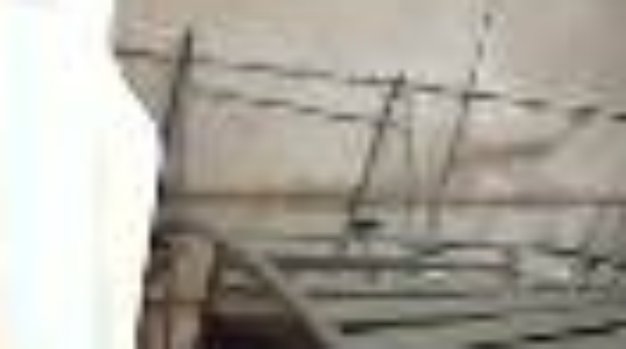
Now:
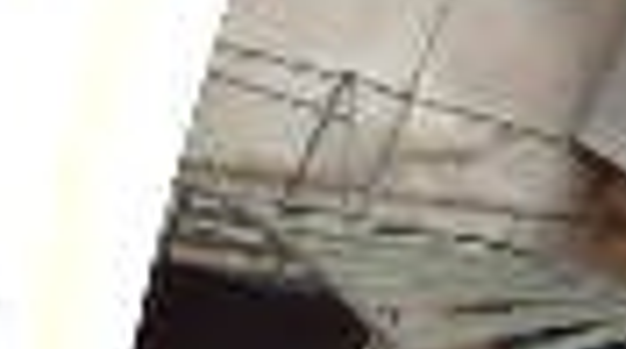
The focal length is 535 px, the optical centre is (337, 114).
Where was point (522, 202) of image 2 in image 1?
[604, 188]
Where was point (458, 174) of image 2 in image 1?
[531, 168]
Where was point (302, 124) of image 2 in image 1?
[357, 139]
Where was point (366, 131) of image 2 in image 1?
[425, 137]
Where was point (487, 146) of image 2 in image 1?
[558, 134]
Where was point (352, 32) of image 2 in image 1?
[397, 33]
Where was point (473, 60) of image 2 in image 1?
[532, 45]
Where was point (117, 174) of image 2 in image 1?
[13, 305]
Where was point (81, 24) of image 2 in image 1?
out of view
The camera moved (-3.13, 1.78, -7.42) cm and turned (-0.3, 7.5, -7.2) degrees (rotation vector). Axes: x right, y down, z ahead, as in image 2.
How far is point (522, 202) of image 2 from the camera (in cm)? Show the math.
Match in image 1: (604, 188)
Lens distortion: too large to triangulate
Estimated depth ≈ 154.0 cm
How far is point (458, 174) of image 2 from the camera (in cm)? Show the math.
Match in image 1: (531, 168)
Lens distortion: too large to triangulate
Estimated depth ≈ 136.2 cm
